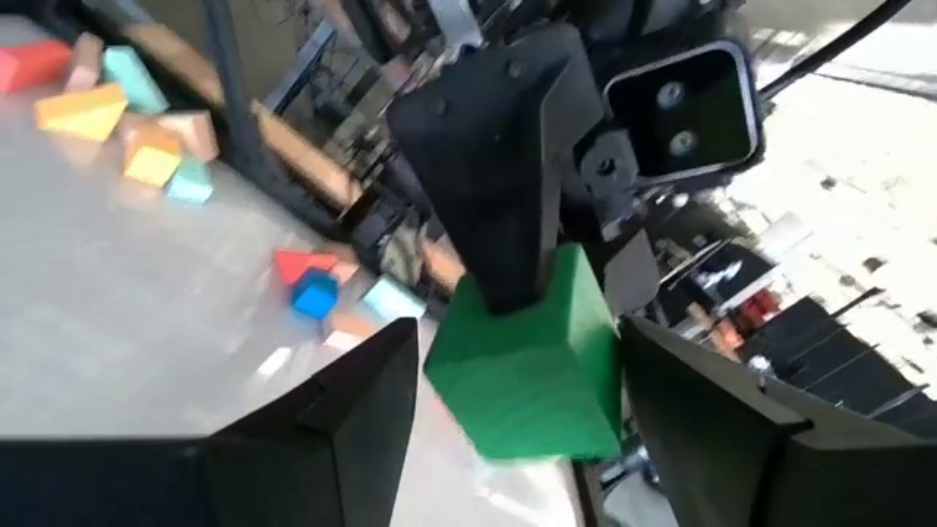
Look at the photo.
If detections are sorted by top-left-origin y in descending order, which comes first, the blue block at (316, 286) or the red block at (34, 65)?
1. the blue block
2. the red block
1
If the wrist turned the camera toward the blue block at (316, 286), would it be turning right or left?
1. right
2. left
2
Which side should I shove the red block at (34, 65) from, right or left, so it slides out of the frame across the closer side edge?
1. left
2. right
2
If objects are stored in an array ordered by image column, with index 0 at the left, which gets index 0: the blue block at (316, 286) or the red block at (34, 65)?
1. the blue block
2. the red block
2
